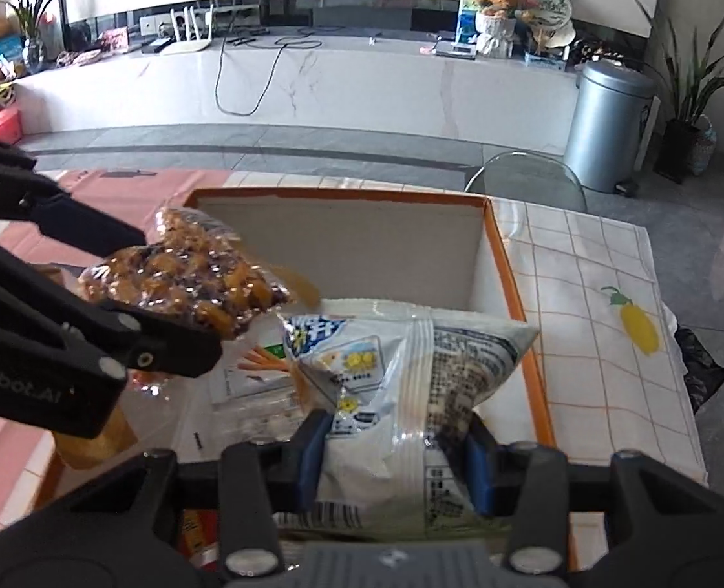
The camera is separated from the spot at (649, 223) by 133.6 cm.
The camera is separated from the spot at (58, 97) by 179.5 cm.
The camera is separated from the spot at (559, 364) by 36.6 cm.
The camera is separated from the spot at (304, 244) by 36.0 cm.
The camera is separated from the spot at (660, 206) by 142.1 cm.
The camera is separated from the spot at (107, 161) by 161.9 cm.
